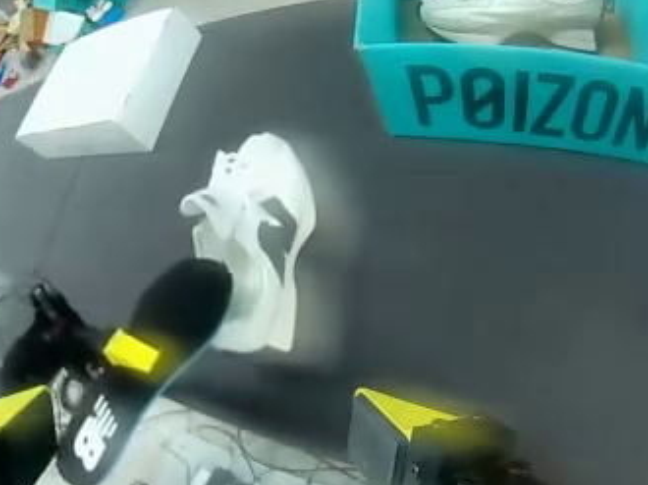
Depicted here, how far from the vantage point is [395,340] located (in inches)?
17.44

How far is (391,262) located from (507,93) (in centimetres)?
23.1

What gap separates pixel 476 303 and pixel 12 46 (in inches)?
187.27

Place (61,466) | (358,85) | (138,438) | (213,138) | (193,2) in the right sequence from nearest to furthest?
(61,466) → (358,85) → (213,138) → (138,438) → (193,2)

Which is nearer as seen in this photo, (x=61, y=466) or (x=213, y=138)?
(x=61, y=466)

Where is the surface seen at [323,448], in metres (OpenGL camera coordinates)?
(0.010, -0.224, -0.418)

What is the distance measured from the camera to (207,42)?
0.74 meters

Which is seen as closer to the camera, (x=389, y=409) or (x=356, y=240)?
(x=389, y=409)

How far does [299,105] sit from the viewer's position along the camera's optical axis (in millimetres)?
603

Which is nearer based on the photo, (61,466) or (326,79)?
(61,466)

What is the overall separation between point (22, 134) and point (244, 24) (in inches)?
21.21

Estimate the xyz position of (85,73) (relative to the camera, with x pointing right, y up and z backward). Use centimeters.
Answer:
(-46.5, 35.5, -69.3)

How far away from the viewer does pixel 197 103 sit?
0.68 metres

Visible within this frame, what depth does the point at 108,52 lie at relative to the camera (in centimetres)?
68.7

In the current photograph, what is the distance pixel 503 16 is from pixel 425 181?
0.26 metres

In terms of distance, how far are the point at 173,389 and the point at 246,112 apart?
0.43 metres

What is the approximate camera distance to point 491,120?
44.6cm

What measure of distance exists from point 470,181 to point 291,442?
365 mm

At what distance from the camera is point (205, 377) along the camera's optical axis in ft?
1.61

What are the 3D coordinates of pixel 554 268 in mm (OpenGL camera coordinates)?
(264, -26, -414)

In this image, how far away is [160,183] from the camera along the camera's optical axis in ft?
2.09

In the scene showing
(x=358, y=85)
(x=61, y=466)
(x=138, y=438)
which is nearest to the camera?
(x=61, y=466)

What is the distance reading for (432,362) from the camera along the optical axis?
0.42 m
